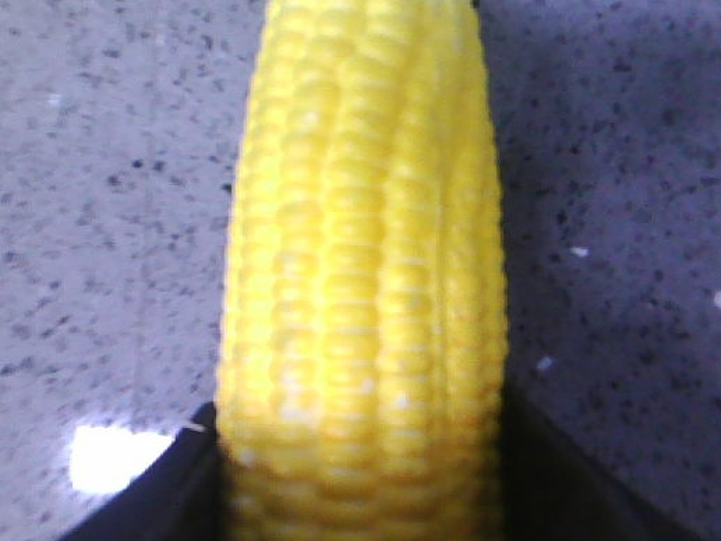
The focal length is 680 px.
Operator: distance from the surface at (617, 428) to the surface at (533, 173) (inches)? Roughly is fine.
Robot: Around 2 in
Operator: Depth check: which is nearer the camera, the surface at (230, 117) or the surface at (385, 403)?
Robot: The surface at (385, 403)
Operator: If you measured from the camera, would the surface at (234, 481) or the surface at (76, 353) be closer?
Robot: The surface at (234, 481)
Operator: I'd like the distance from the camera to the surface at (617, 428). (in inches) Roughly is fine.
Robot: Around 6 in
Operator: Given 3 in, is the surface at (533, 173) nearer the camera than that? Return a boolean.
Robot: False
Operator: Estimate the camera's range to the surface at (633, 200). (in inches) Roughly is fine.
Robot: Around 6 in
